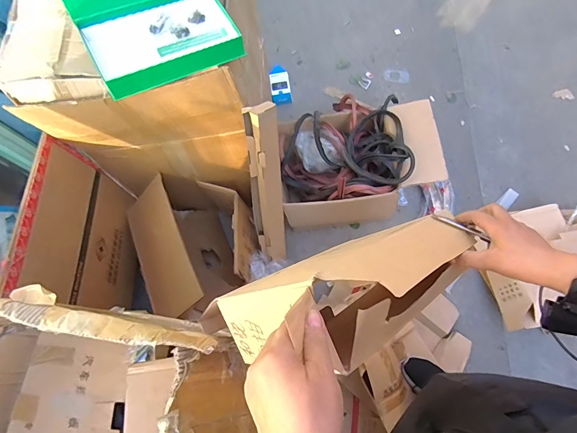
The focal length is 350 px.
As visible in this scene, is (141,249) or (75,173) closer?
(75,173)

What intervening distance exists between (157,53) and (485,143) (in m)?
1.213

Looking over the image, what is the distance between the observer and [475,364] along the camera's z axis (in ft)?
3.603

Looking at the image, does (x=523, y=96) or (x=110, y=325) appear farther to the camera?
(x=523, y=96)

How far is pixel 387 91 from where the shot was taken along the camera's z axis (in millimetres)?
1564

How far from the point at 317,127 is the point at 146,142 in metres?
0.553

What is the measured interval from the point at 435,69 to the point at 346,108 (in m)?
0.579

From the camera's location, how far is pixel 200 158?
3.581ft

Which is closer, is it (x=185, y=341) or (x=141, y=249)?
(x=185, y=341)

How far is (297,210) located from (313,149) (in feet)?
0.789

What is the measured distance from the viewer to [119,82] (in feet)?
2.375

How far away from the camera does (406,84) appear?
155.1 centimetres

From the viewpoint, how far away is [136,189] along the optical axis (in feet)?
4.519

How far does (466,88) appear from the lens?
1.481 metres

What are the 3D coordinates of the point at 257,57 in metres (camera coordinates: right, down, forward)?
(-0.087, -0.470, 1.054)

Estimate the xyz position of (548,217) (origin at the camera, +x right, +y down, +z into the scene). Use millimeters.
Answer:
(908, 4, 1137)

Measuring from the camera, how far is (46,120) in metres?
0.860

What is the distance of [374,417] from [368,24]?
1.737m

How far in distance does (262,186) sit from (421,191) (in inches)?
25.55

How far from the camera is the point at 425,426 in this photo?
463mm

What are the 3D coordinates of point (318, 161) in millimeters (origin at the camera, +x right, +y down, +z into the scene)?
(114, -200, 1272)

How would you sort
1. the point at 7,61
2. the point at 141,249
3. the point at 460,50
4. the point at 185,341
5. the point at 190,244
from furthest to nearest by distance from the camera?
the point at 460,50 → the point at 190,244 → the point at 141,249 → the point at 7,61 → the point at 185,341

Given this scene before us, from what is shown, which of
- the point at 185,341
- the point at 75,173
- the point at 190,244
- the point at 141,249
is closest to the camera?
the point at 185,341
